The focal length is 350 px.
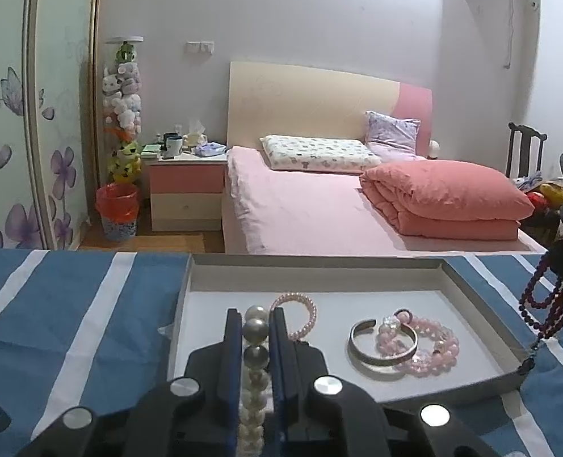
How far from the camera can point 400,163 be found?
4.918 feet

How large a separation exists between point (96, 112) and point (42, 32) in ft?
2.695

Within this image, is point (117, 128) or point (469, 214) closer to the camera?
point (469, 214)

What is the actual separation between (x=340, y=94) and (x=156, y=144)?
1.232 meters

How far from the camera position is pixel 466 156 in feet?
8.668

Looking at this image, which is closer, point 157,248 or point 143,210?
point 157,248

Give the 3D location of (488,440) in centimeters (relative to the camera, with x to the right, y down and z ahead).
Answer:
(17.6, 17.4, 21.2)

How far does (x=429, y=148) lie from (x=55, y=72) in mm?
2471

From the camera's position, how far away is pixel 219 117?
2.152 meters

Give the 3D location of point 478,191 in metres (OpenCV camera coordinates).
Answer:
(0.819, -0.155, 1.279)

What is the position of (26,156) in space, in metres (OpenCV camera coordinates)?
(-1.064, -0.313, 1.157)

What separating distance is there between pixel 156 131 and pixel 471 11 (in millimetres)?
2645

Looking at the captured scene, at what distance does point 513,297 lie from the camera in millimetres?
416

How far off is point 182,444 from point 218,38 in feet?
7.486

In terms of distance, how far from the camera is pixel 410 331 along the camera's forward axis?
32.2cm

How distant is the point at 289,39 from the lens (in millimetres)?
2029

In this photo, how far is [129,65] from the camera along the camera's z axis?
67.78 inches

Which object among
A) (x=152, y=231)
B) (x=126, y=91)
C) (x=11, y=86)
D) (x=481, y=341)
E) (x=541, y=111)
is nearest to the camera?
(x=481, y=341)

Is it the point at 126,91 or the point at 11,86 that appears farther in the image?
the point at 126,91

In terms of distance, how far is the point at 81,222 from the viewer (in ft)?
6.021

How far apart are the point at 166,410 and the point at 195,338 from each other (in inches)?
9.97

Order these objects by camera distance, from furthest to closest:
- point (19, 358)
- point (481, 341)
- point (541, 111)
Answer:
point (541, 111), point (481, 341), point (19, 358)

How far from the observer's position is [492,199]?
50.04 inches
